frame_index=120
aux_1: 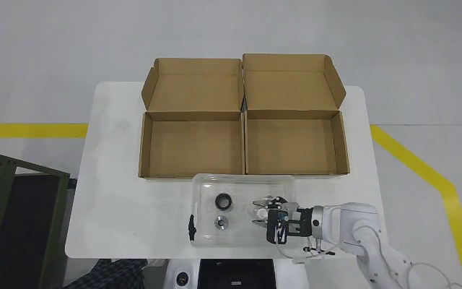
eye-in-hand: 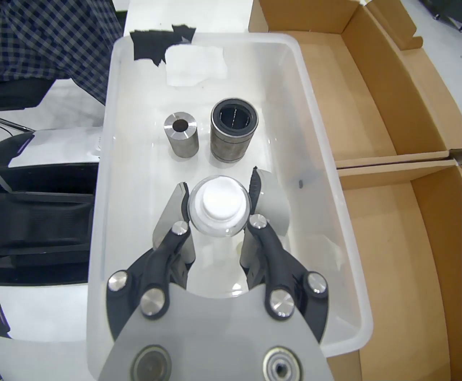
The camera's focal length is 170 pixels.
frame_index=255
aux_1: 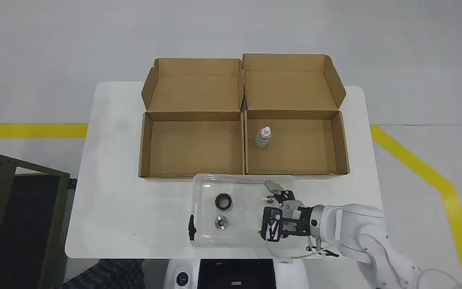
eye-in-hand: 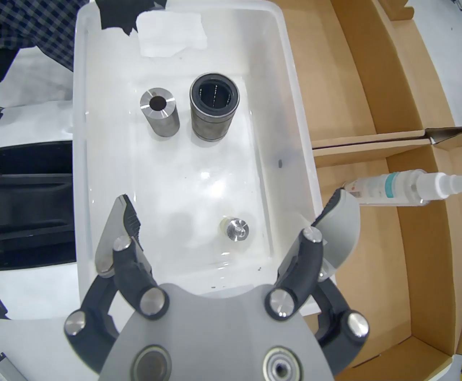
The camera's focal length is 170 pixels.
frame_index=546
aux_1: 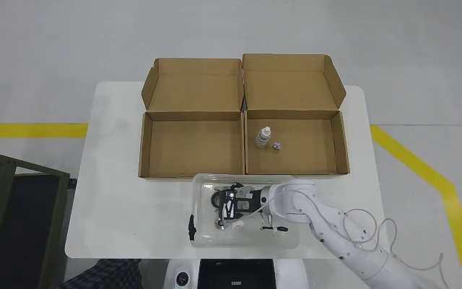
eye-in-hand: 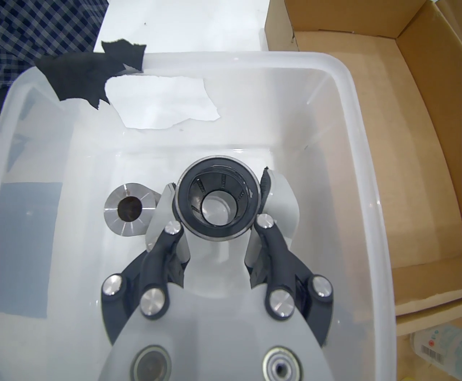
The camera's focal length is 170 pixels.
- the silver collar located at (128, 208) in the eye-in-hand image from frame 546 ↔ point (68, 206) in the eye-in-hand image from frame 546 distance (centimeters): 8
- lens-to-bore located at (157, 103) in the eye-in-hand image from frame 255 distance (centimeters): 19
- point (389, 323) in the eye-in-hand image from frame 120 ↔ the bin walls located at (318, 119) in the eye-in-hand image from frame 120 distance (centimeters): 28
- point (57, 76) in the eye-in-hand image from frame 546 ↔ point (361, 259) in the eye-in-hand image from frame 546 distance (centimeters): 19
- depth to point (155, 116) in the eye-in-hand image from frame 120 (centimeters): 26
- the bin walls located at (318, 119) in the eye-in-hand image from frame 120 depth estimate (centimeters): 16
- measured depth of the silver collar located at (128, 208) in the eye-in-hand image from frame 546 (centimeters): 12
